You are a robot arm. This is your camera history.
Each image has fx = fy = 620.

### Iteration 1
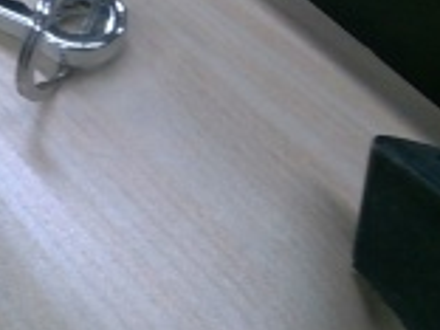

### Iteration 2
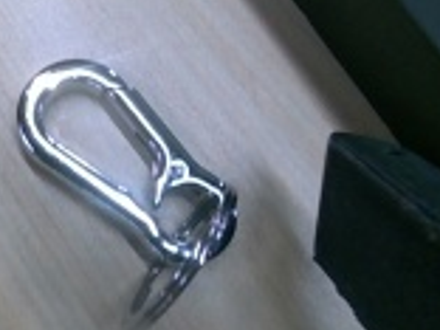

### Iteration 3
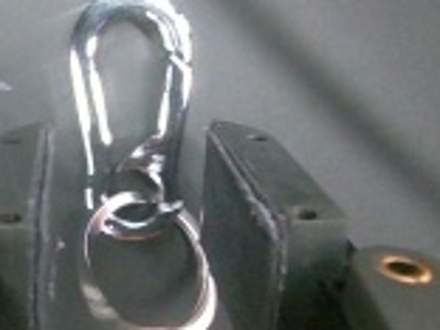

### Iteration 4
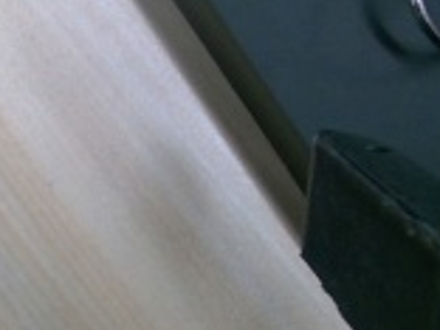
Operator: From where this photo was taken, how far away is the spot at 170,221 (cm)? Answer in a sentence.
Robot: The camera is 15.8cm from the spot at 170,221.
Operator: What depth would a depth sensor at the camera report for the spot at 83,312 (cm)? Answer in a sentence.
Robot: That's 15.3cm.
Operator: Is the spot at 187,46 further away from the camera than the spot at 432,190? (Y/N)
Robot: Y
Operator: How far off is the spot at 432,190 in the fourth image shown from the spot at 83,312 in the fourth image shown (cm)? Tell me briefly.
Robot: About 9.6cm.
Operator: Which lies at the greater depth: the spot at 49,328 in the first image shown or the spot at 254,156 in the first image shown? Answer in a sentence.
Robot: It would be the spot at 254,156 in the first image shown.
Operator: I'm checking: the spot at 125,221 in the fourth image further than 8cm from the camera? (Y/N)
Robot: Y
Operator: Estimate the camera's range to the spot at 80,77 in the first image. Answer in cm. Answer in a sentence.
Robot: I'd estimate 11.7cm.
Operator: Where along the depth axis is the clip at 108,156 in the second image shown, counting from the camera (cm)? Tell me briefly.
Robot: 12.2cm, roughly.
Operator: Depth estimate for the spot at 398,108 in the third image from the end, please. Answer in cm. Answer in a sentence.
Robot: I'd estimate 12.7cm.
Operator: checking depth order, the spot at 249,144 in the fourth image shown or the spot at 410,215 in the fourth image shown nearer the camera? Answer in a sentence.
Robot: It looks like the spot at 410,215 in the fourth image shown is nearer.
